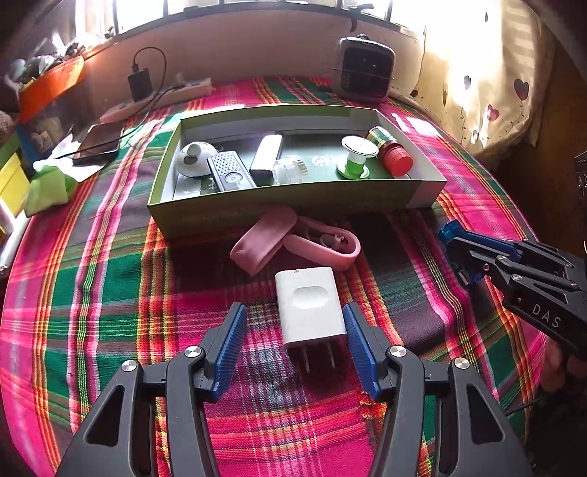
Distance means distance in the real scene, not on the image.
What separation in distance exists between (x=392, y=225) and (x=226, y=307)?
0.462 ft

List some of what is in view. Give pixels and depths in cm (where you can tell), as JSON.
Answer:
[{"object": "plaid cloth", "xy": [109, 293], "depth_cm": 12.3}, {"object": "green box", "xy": [244, 203], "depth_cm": 14.0}, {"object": "beige wall", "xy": [256, 48]}, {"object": "pink strap", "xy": [293, 243], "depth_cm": 13.9}, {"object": "white charger", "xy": [310, 304], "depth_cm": 11.2}]

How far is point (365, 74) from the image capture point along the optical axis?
0.31m

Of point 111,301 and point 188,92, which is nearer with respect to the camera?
point 111,301

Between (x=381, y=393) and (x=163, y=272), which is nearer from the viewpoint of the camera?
(x=381, y=393)

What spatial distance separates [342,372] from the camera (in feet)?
0.36

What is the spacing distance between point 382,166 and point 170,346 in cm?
24.9

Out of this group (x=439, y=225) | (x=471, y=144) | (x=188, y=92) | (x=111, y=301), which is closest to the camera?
(x=111, y=301)

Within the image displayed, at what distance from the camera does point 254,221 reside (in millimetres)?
156

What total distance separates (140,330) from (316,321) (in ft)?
0.36

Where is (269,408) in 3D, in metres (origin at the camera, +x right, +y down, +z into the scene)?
(-0.012, 0.084, 0.098)

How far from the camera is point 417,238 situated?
0.17m

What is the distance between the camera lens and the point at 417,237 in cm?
17.0

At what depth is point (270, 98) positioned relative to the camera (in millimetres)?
333

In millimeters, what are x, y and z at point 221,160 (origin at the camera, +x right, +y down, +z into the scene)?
(-59, -72, 168)

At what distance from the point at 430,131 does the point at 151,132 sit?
47.9 centimetres

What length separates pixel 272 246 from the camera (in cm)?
13.0

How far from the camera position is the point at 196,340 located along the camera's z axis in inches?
4.52
